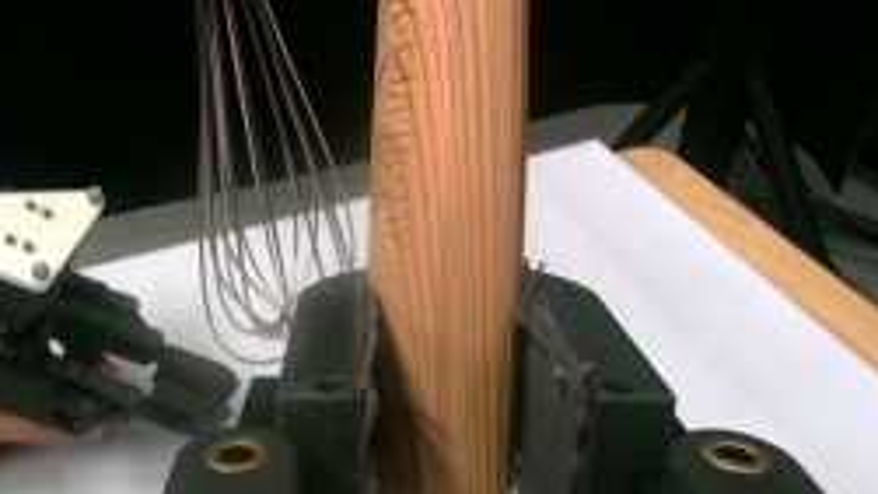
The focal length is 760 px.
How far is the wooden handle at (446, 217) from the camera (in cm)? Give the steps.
Actual size ≈ 1.9 cm
Edges: (373, 216), (523, 219)
Apparent size = √((523 − 373)² + (219 − 216)²) = 150 px
Depth = focal length × actual size ÷ apparent size = 760 × 1.9 ÷ 150 = 9.6 cm
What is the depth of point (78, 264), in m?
1.404
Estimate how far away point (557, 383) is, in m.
0.083
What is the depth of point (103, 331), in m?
0.363
